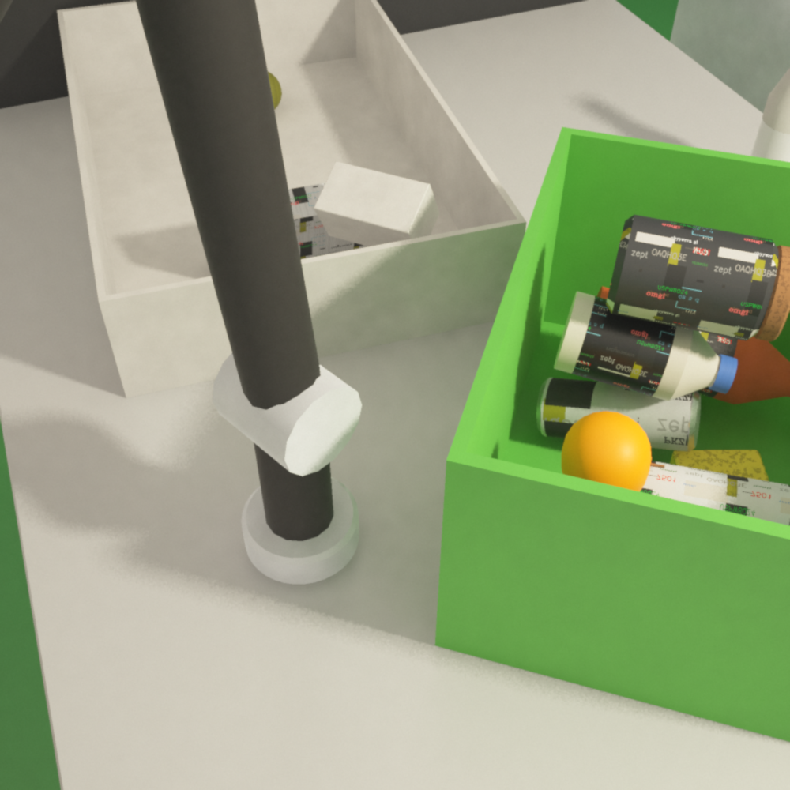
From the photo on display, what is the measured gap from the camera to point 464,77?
1356 millimetres

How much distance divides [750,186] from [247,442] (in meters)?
0.49

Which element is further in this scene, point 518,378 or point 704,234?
point 518,378

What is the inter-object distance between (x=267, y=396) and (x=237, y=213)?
155mm

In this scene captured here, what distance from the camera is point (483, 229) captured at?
906 mm

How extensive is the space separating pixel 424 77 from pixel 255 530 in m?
0.60

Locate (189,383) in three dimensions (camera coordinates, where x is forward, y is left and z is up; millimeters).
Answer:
(930, 199, 11)

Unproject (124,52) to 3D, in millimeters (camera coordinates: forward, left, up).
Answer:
(1287, 363, 459)

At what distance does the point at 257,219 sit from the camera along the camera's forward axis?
530 mm

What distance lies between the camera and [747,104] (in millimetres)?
1305

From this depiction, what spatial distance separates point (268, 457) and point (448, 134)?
52.0cm

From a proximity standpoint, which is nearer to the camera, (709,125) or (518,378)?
(518,378)

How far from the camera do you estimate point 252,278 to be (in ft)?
1.83

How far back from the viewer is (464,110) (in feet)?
4.24

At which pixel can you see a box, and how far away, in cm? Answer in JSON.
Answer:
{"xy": [374, 206], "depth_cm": 91.8}

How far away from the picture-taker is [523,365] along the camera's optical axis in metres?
0.86

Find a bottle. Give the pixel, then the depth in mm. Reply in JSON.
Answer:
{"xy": [639, 353], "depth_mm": 761}

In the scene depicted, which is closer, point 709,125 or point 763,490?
point 763,490

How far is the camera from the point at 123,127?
1.25 m
